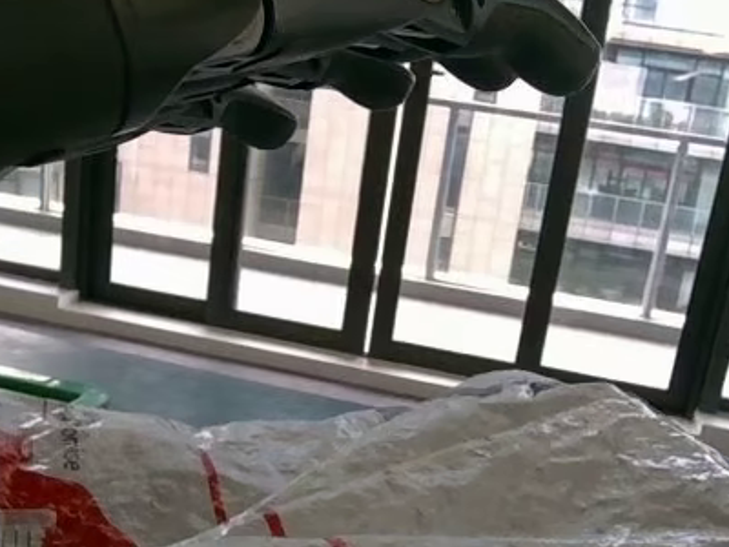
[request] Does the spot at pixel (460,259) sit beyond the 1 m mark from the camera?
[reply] Yep.
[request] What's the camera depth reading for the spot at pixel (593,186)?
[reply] 1.79 m.
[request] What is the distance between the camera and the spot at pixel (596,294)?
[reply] 1.81 m.
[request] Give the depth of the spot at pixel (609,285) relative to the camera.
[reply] 1.80 m.
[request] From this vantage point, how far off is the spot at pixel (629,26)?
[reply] 1.72 m.
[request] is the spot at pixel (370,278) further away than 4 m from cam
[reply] Nope.
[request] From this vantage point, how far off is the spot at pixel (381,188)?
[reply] 1.83 m.
